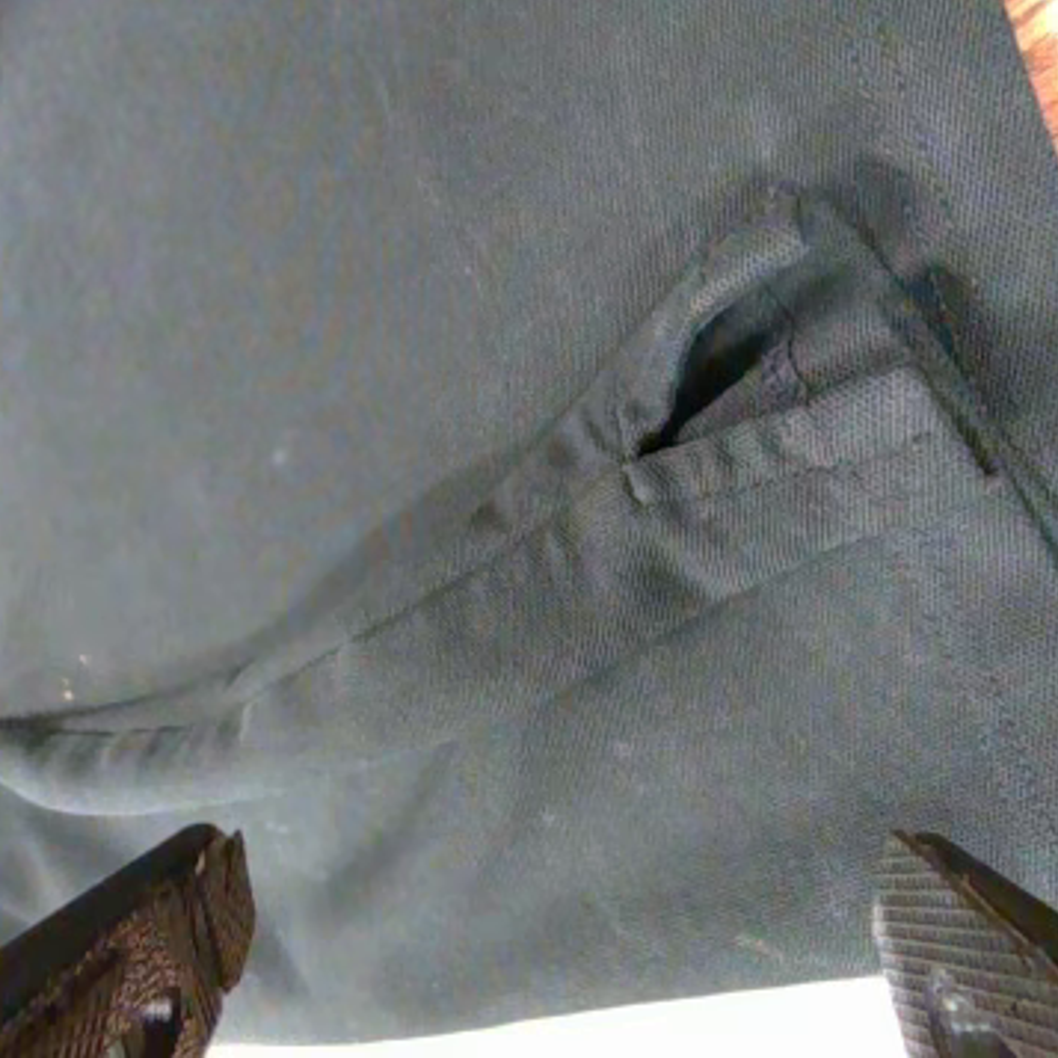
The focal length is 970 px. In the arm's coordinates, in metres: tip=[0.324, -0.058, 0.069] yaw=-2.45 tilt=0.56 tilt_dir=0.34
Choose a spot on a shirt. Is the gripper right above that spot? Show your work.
Shirt: pixel (392, 407)
Spot straight below the gripper: (808, 630)
Offset right in the picture ≈ -0.090 m
Offset up in the picture ≈ 0.031 m
Picture right, in the arm's axes = (cos(yaw), sin(yaw)) = (cos(-2.45), sin(-2.45)) = (-0.770, -0.638)
Picture up, in the arm's axes = (-sin(yaw), cos(yaw)) = (0.638, -0.770)
Move = offset right × picture right + offset up × picture up = -0.090 × (-0.770, -0.638) + 0.031 × (0.638, -0.770) = (0.089, 0.034) m
Goal = tip + move = (0.324, -0.058) + (0.089, 0.034) = (0.413, -0.024) m
Length of the move = √(0.089² + 0.034²) = 0.095 m
Lined up (within 0.02 m)? 0.095 ≥ 0.02, so no
